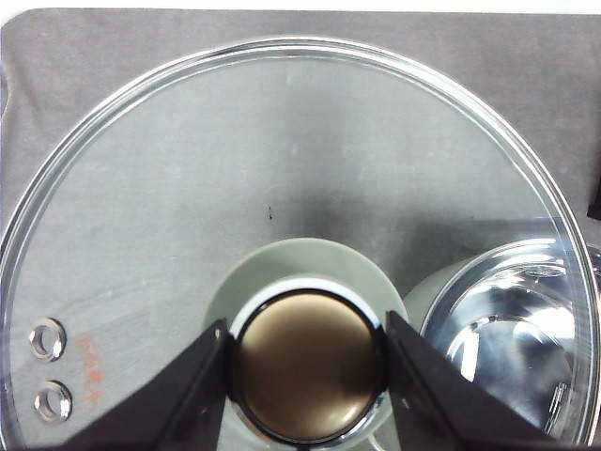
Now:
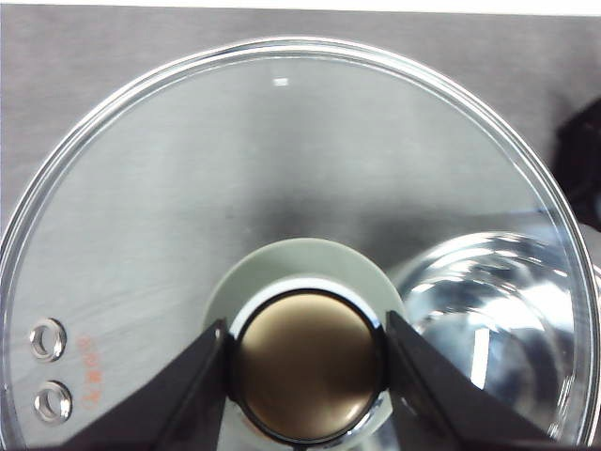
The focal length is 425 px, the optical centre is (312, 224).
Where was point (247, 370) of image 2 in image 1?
moved
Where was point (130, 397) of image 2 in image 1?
on the gripper
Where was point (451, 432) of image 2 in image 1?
on the gripper
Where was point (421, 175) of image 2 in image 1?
[461, 177]
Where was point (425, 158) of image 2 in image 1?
[466, 160]
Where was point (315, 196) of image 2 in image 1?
[353, 197]
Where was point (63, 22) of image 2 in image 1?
[111, 23]
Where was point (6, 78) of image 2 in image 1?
[57, 78]
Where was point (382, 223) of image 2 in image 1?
[421, 225]
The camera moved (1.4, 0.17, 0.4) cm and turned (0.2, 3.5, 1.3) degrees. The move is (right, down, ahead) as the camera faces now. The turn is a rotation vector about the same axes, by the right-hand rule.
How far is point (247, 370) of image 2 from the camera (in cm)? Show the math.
Match in image 1: it moved, so can't triangulate
Depth: about 10.9 cm
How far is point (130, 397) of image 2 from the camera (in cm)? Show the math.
Match in image 1: it moves with the camera, so can't triangulate
Depth: about 8.5 cm
